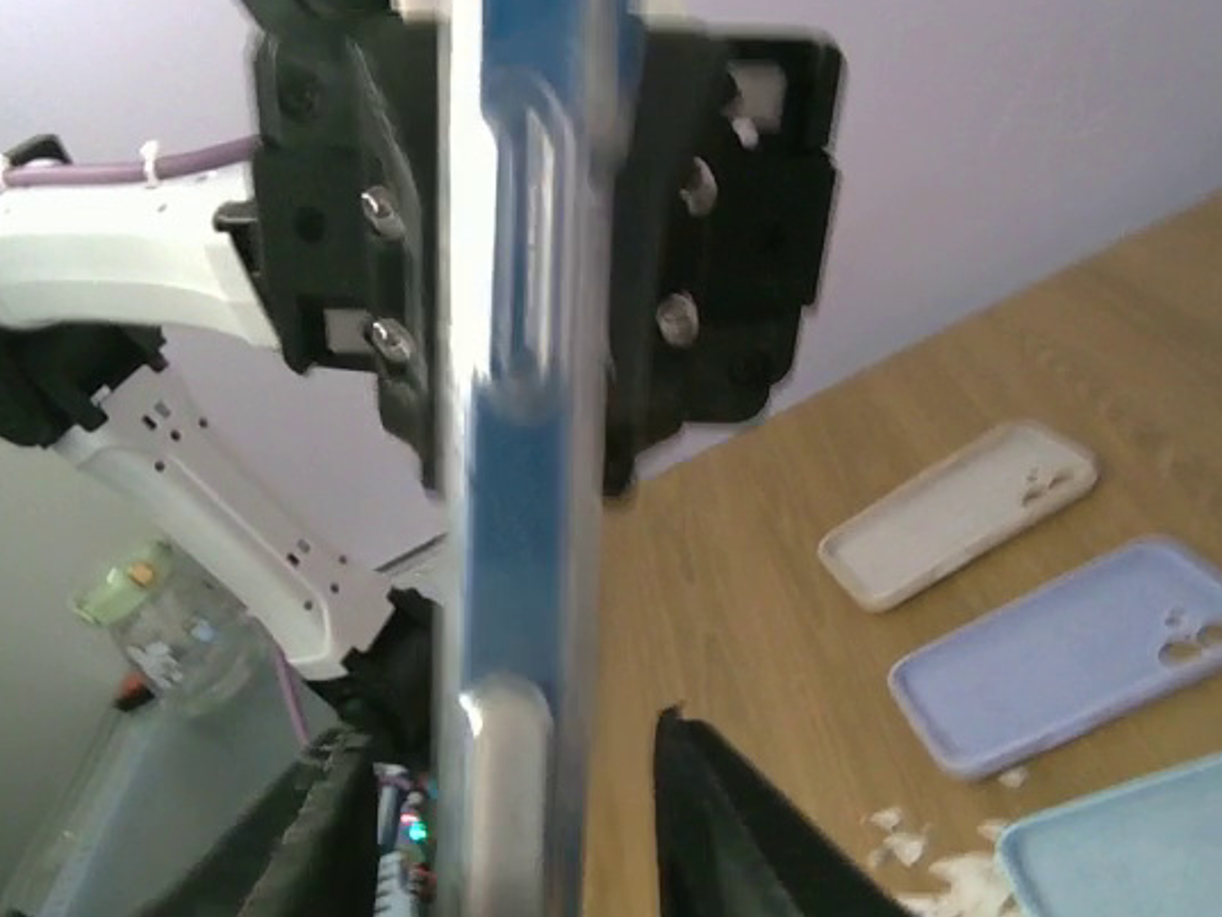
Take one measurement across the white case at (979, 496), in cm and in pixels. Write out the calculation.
Physical size ≈ 16.2 cm
Endpoints: (835, 580), (1073, 442)
Size in pixels = sqrt((1073 - 835)^2 + (580 - 442)^2) = 275 px
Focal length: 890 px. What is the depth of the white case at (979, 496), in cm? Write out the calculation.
Depth = focal length * physical size / size in pixels = 890 * 16.2 / 275 = 52.4 cm
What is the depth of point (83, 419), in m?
0.434
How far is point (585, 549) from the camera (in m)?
0.064
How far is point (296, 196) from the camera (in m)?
0.161
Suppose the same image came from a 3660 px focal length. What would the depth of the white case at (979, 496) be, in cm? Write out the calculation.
Depth = focal length * physical size / size in pixels = 3660 * 16.2 / 275 = 215.6 cm
